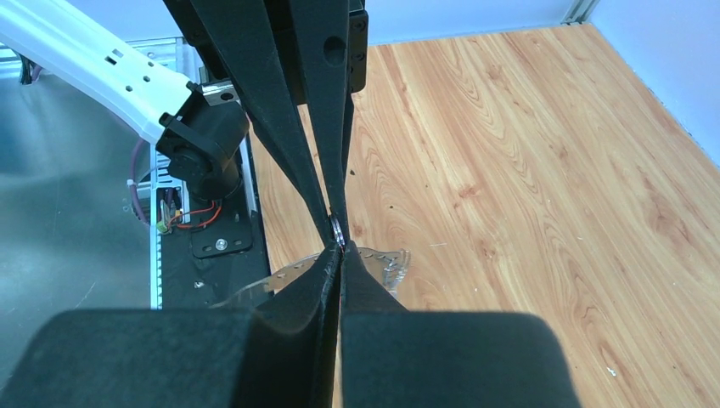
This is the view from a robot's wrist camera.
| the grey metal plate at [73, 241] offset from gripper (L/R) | 331 millimeters to the left |
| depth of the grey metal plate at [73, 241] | 429 millimeters |
